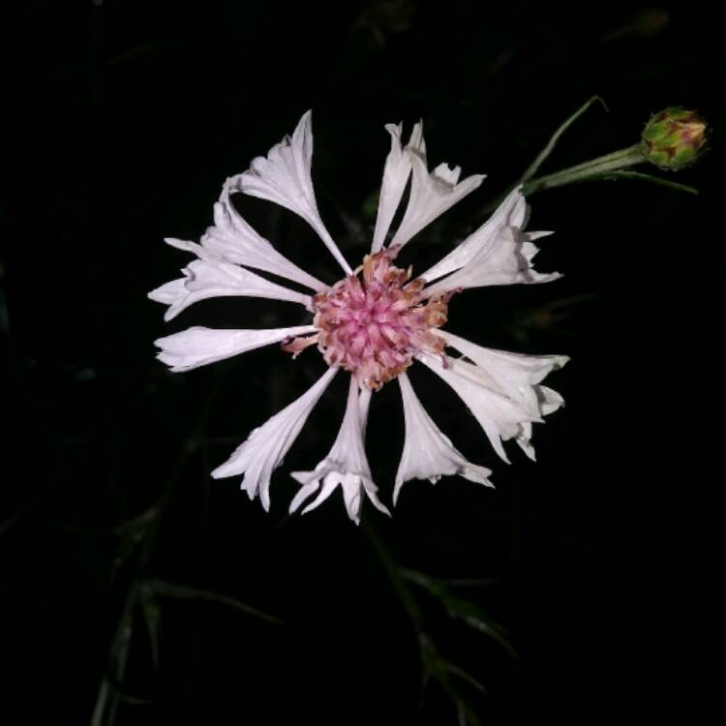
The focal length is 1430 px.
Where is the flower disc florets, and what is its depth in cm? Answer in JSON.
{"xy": [376, 320], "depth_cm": 15.8}
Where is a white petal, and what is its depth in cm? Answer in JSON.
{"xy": [288, 181], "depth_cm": 15.4}
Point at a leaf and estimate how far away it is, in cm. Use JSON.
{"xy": [208, 597], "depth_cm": 17.3}
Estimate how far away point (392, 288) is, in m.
0.159
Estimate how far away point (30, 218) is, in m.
0.193
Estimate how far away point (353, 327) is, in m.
0.158
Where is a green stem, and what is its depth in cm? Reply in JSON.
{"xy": [587, 169], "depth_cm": 14.9}
